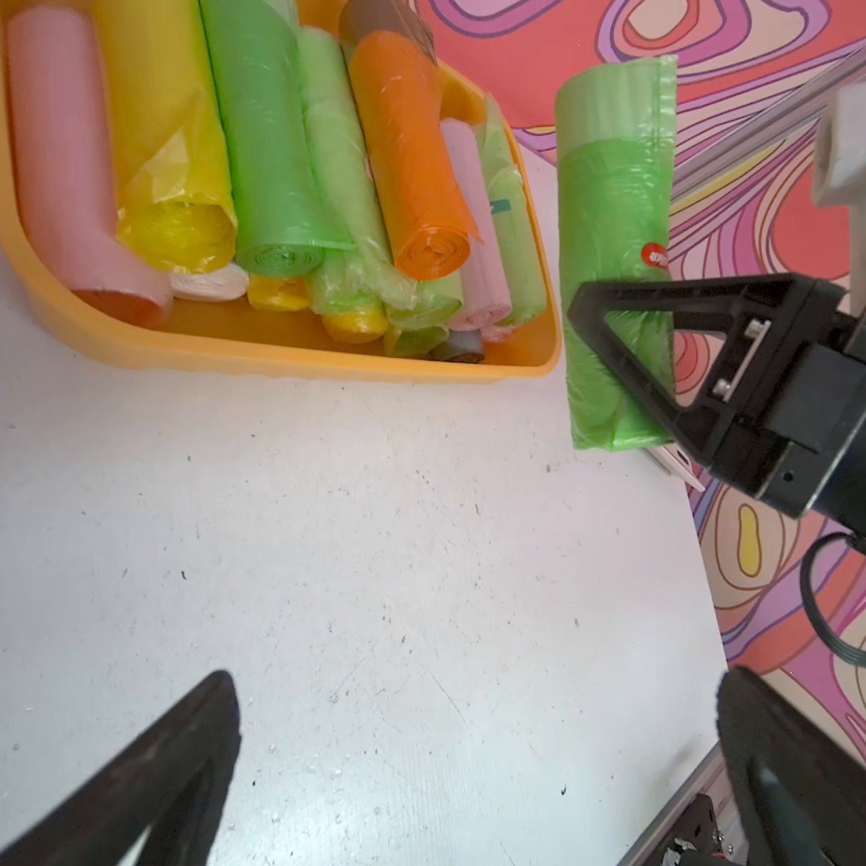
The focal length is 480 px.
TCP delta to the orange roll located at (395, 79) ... Left by 1.6 inches; up by 5.0 inches; forward by 9.8 inches.
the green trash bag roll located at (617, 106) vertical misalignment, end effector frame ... Up by 4.2 inches.
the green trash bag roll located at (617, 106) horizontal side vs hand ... Right.
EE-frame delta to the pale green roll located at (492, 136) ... Right by 0.6 inches; up by 4.2 inches; forward by 14.6 inches.
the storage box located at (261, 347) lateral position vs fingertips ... Left by 3.8 inches.
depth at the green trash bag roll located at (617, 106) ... 7.6 inches.
